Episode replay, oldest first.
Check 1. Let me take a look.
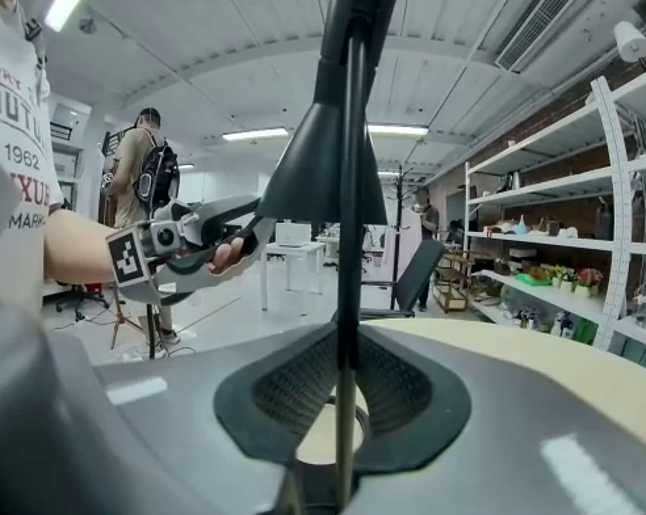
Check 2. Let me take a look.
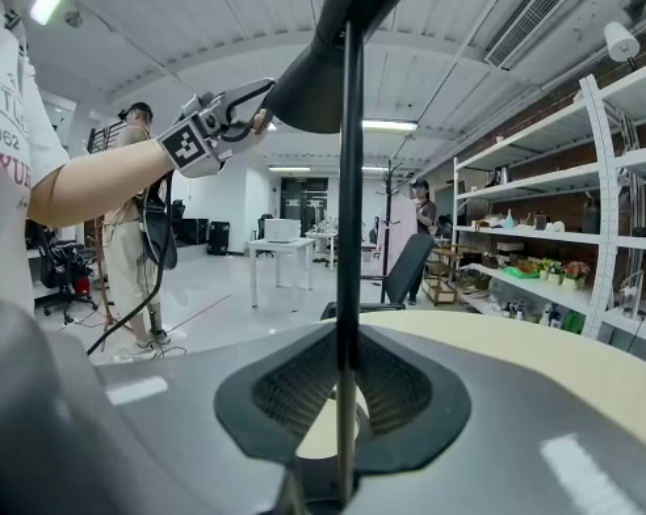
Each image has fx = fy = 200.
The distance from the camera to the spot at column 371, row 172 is 4.24 meters.
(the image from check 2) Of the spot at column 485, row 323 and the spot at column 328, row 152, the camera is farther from the spot at column 328, row 152.
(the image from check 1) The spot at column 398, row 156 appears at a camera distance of 4.06 meters.
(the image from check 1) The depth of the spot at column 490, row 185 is 2.30 meters.
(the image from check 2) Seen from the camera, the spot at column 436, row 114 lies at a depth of 2.40 meters.
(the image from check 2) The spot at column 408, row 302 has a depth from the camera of 2.55 meters.
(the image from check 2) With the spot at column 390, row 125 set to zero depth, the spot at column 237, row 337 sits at -0.55 meters.
